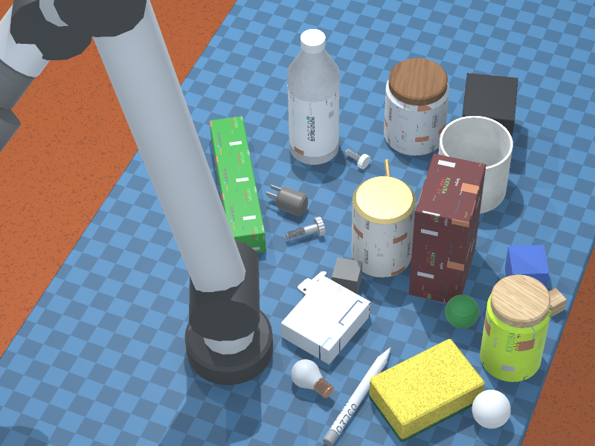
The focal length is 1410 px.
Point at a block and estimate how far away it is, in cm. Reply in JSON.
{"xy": [348, 273], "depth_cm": 168.1}
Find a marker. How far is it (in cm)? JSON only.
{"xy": [355, 400], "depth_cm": 159.0}
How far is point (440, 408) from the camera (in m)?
1.557
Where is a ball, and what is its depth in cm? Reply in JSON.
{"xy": [462, 311], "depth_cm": 163.7}
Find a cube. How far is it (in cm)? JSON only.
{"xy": [527, 262], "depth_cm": 167.2}
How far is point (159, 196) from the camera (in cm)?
140.7
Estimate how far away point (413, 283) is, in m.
1.678
